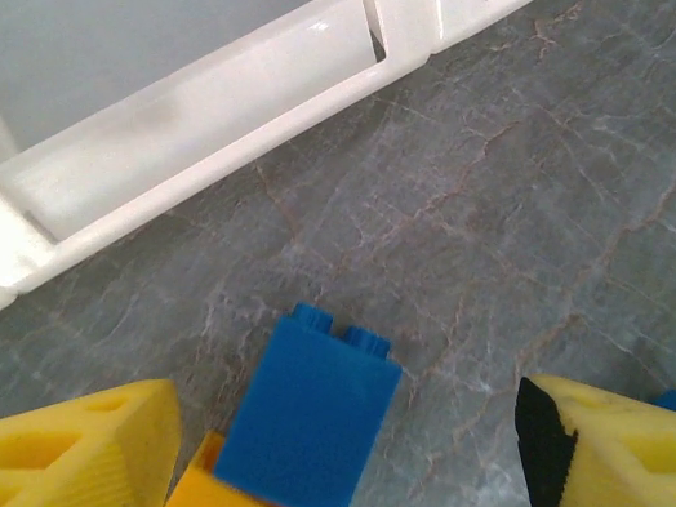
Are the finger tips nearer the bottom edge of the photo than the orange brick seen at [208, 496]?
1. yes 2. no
2
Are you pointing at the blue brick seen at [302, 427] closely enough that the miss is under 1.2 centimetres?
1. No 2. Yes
1
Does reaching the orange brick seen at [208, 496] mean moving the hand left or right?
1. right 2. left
2
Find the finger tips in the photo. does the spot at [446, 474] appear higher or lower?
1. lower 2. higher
1
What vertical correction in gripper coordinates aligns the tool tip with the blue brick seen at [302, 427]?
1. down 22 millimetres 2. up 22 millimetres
1
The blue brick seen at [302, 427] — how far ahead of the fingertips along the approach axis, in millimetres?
13 millimetres.
